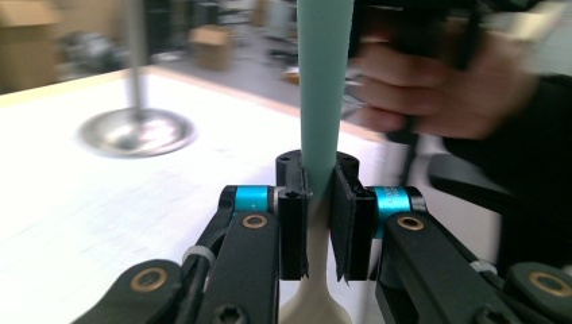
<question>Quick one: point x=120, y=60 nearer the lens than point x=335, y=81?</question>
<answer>no</answer>
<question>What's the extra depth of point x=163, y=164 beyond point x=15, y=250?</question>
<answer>about 12.7 cm</answer>
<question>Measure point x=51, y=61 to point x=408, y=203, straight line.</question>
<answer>about 237.0 cm</answer>
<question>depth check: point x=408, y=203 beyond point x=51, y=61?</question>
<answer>no</answer>
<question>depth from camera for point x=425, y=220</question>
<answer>about 7.2 cm</answer>
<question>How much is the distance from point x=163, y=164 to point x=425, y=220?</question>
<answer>about 32.8 cm</answer>
